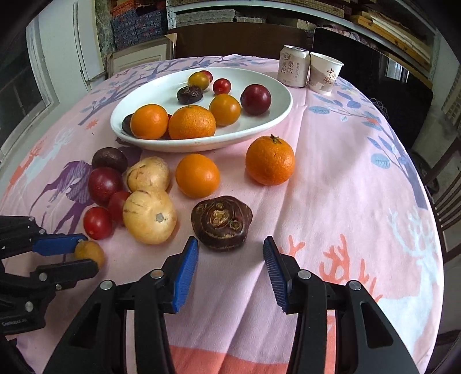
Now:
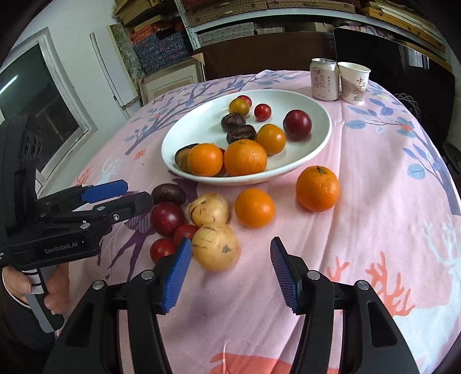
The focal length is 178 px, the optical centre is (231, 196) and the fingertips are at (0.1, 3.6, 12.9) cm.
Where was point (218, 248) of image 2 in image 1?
[150, 214]
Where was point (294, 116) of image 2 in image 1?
[253, 90]
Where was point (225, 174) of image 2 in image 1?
[168, 137]
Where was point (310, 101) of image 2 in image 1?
[273, 81]
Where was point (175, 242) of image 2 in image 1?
[109, 210]
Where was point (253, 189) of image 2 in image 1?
[197, 155]
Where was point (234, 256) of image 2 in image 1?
[170, 227]
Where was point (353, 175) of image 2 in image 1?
[311, 153]
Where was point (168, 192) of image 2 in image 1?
[108, 156]
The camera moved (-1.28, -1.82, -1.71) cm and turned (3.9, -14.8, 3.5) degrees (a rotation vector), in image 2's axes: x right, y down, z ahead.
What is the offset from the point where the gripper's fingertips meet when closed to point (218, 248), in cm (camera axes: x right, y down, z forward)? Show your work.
In image 1: (150, 214)
Lens distortion: small
Without the rotation = (150, 214) rotated by (-3.9, 14.8, -3.5) degrees = (202, 228)
Disparity in y = 228 − 248 = -20 px
Pixels from centre = 228 − 196 = 32 px
Depth = (focal length × move down − pixels from centre × move ahead) ÷ disparity = (178 × (-1.82) − 32 × (-1.71)) ÷ (-20) = (-323.96 − (-54.72)) ÷ (-20) = -269.24 ÷ (-20) = 13.5 cm
Right of the camera = (x − centre x) × depth ÷ focal length = (218 − 231) × 13.5 ÷ 178 = -1.0 cm
Down from the camera = (y − centre y) × depth ÷ focal length = (248 − 196) × 13.5 ÷ 178 = 3.9 cm
Offset = (right, down, depth) − fingertips = (-1.0, 3.9, 13.5) − (0.1, 3.6, 12.9) = (-1.1, 0.3, 0.6) cm
Is that point where the fingertips would close? yes
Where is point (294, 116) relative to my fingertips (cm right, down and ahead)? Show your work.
In image 1: (253, 90)
Lens distortion: too large to triangulate
Estimated depth ≈ 20.2 cm
Right of the camera ≈ 8.0 cm
Down from the camera ≈ -10.3 cm
Offset = (right, down, depth) − fingertips = (8.0, -10.3, 20.2) − (0.1, 3.6, 12.9) = (7.9, -13.9, 7.3) cm
Is that point where the fingertips would close? no
